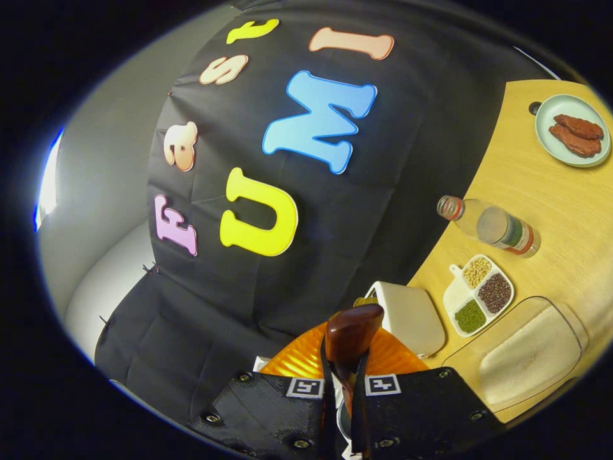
In this image, the depth of the spot at (233,271) is roughly 86.6 cm.
Ranking the wooden spoon handle at (350,335) and the spot at (447,314) by depth, the farther comes out as the spot at (447,314).
In camera coordinates, the spot at (269,100) has a depth of 55.8 cm.
